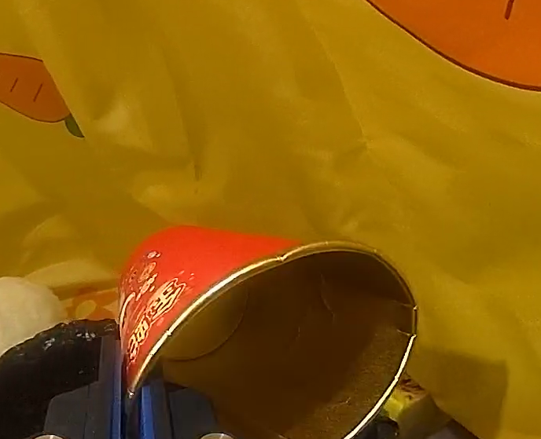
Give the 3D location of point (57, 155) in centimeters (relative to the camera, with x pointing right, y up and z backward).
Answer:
(-23.8, 7.4, -50.7)

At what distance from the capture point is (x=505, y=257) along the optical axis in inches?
9.02

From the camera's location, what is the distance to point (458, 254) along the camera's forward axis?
0.261 meters

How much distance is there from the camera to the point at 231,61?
11.24 inches

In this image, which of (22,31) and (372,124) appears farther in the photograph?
(22,31)

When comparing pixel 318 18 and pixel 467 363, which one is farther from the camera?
pixel 467 363

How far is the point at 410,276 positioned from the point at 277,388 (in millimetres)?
181

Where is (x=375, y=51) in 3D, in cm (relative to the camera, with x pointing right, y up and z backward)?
(5.5, 8.1, -22.7)

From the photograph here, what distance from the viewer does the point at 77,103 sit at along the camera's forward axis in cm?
41.4

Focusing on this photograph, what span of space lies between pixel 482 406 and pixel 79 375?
10.73 inches

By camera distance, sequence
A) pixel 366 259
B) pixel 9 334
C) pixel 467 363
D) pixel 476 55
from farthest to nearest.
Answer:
1. pixel 9 334
2. pixel 467 363
3. pixel 476 55
4. pixel 366 259

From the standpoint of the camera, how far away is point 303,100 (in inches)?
10.98

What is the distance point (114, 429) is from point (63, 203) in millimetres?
510

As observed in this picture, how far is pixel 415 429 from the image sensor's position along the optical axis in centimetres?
33.2

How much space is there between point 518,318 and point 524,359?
2.4 cm

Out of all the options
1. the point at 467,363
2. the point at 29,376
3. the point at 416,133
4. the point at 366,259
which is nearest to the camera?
the point at 366,259

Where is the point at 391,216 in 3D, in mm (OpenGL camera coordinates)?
(77, 2, -300)

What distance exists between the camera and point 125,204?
0.522 metres

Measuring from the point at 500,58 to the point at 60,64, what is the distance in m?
0.364

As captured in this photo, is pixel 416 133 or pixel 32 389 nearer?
pixel 416 133

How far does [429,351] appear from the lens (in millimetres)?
318

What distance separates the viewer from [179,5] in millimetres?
290

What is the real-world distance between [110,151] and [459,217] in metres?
0.329
